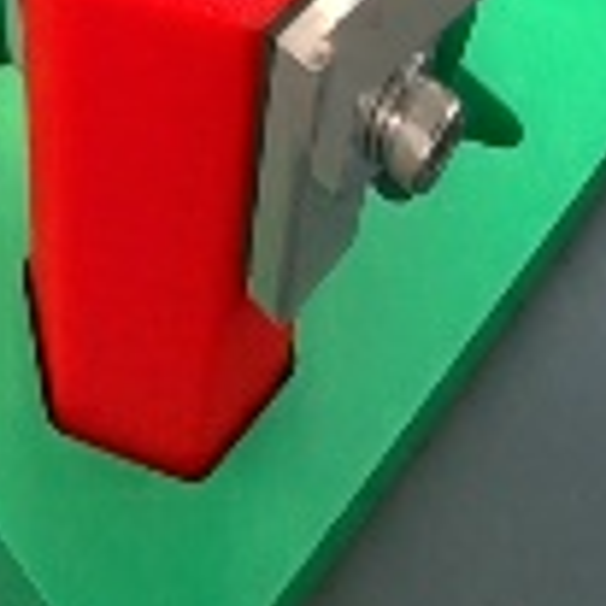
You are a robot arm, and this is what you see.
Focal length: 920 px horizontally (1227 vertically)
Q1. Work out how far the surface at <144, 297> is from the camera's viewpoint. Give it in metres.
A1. approximately 0.140 m

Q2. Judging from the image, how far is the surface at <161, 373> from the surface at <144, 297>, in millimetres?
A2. approximately 13 mm

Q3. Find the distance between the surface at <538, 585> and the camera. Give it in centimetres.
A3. approximately 22.7 cm

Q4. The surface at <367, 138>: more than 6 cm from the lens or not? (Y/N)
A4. Y

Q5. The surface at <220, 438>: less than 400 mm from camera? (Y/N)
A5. Y

